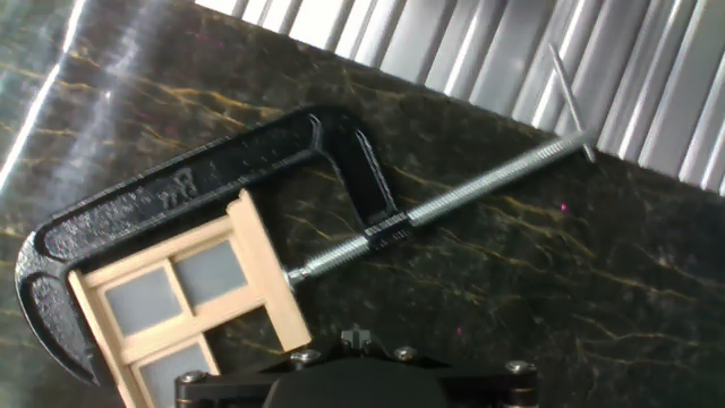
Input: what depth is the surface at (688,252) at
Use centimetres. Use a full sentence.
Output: Seen from the camera, the surface at (688,252) lies at a depth of 44.5 cm.
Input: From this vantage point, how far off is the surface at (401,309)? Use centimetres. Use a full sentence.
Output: Measured from the camera, the surface at (401,309) is 42.3 cm away.
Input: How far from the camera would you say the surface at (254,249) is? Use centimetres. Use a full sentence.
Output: The photo places the surface at (254,249) at a depth of 39.4 cm.
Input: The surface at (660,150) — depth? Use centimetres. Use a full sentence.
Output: The estimated depth of the surface at (660,150) from the camera is 44.5 cm.
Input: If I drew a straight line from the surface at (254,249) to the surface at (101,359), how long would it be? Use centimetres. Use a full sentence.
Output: The surface at (254,249) and the surface at (101,359) are 13.6 cm apart.
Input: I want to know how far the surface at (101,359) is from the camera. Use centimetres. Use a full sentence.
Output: From the lens, the surface at (101,359) is about 38.1 cm away.
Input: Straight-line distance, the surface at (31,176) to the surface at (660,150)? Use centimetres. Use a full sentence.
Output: From the surface at (31,176) to the surface at (660,150) it is 51.9 cm.
